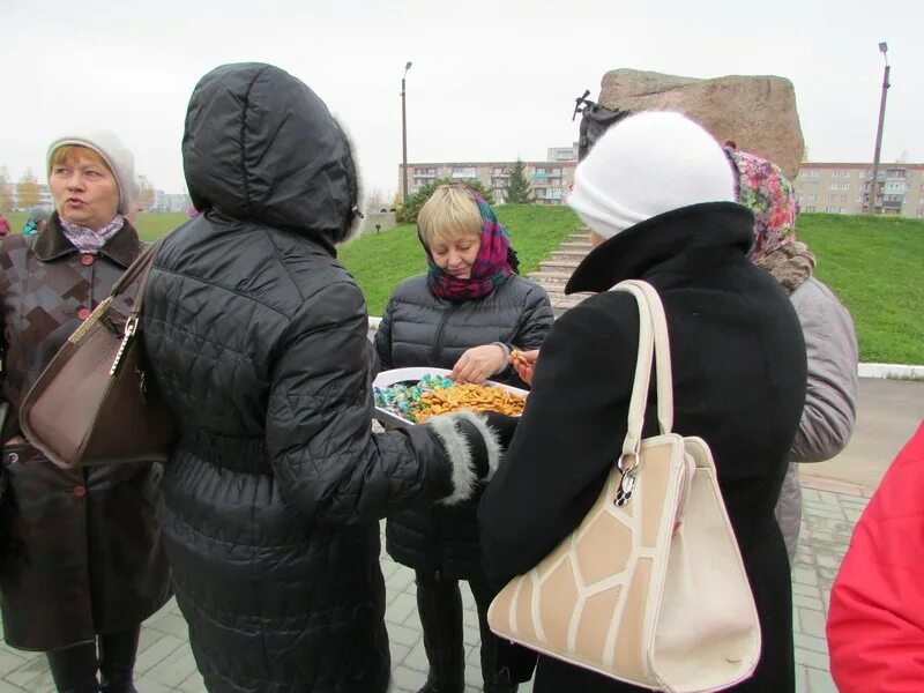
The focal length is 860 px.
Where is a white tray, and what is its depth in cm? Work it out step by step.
Location: (414, 380)
Opposite edges: (372, 386), (526, 390)
Span in pixels = sqrt((526 - 372)^2 + (390 - 386)^2) = 154 px
Actual span: about 34.8 cm
Distance = focal length * actual span / span in pixels = 860 * 34.8 / 154 = 194.3 cm
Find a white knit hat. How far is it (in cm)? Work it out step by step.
Location: (649, 172)
Opposite edges: (568, 196), (723, 151)
Span in pixels = sqrt((723 - 568)^2 + (196 - 151)^2) = 161 px
Actual span: about 23.7 cm
Distance = focal length * actual span / span in pixels = 860 * 23.7 / 161 = 126.6 cm
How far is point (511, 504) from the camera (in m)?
1.262
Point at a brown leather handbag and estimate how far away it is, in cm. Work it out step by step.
Location: (101, 390)
Opposite edges: (80, 464), (147, 247)
Span in pixels = sqrt((147 - 80)^2 + (464 - 247)^2) = 227 px
Actual span: about 41.0 cm
Distance = focal length * actual span / span in pixels = 860 * 41.0 / 227 = 155.3 cm
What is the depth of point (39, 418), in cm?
159.3
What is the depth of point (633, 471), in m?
1.157
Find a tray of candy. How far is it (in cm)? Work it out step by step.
Location: (420, 387)
Opposite edges: (373, 395), (526, 390)
Span in pixels = sqrt((526 - 373)^2 + (395 - 390)^2) = 153 px
Actual span: about 32.6 cm
Distance = focal length * actual span / span in pixels = 860 * 32.6 / 153 = 183.2 cm
